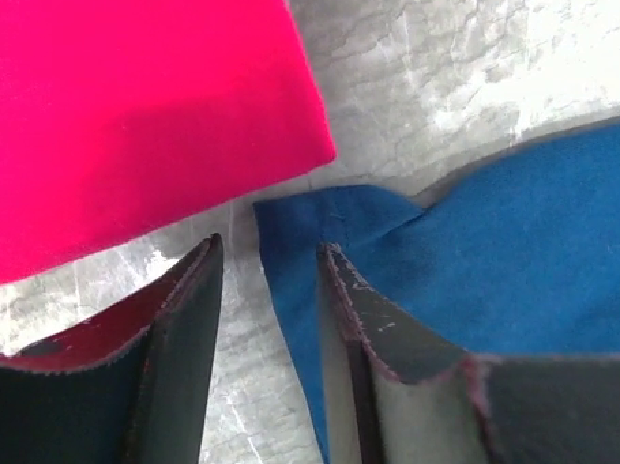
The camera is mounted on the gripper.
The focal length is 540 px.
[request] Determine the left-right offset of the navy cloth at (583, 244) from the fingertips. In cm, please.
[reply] right 10.4
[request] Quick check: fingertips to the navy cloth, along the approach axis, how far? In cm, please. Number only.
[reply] 1.9
